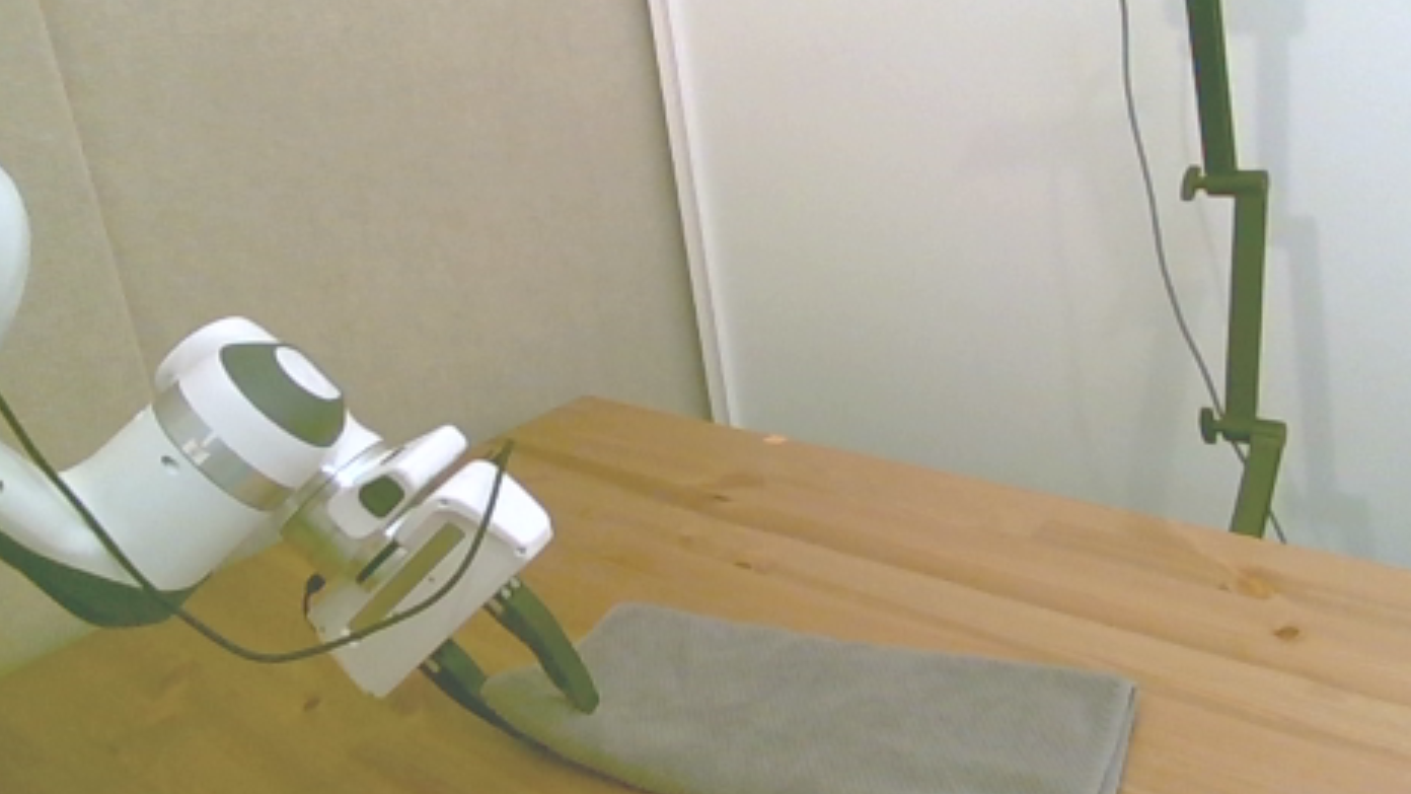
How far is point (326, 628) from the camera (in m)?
0.82
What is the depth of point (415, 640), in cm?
79.6
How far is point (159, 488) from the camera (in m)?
0.66
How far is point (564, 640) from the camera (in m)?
0.78
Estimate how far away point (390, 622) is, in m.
0.80
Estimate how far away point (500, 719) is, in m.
0.81
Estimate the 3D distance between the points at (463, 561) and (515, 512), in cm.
4.8
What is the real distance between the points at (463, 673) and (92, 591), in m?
0.25
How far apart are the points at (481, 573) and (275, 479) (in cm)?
14.4
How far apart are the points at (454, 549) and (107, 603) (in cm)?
19.3
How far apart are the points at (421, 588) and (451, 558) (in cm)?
3.8
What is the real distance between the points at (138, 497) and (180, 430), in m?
0.04
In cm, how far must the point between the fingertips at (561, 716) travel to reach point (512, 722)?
3.7
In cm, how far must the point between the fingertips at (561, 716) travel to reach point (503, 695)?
4.8
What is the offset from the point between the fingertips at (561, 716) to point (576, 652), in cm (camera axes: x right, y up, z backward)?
1.2, 4.7, 1.3
